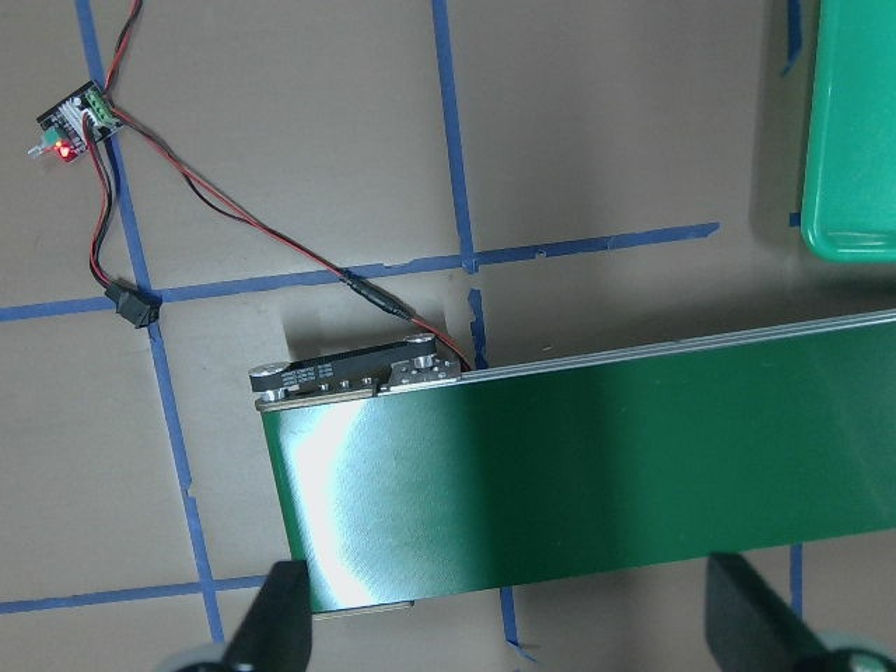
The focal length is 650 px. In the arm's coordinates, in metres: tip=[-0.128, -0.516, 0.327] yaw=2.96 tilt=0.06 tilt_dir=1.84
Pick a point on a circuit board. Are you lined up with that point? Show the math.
Circuit board: pixel (63, 139)
Where the gripper would land: (460, 342)
Offset right in the image ~ -0.272 m
Offset up in the image ~ 0.153 m
Image right, in the arm's axes = (cos(yaw), sin(yaw)) = (cos(2.96), sin(2.96)) = (-0.984, 0.181)
Image up, in the arm's axes = (-sin(yaw), cos(yaw)) = (-0.181, -0.984)
Move = offset right * image right + offset up * image up = -0.272 * (-0.984, 0.181) + 0.153 * (-0.181, -0.984) = (0.240, -0.200) m
Target = tip + move = (-0.128, -0.516) + (0.240, -0.200) = (0.112, -0.716) m
Distance to move = sqrt(0.240**2 + (-0.200)**2) = 0.312 m
Lined up (within 0.02 m)? 0.312 >= 0.02, so no
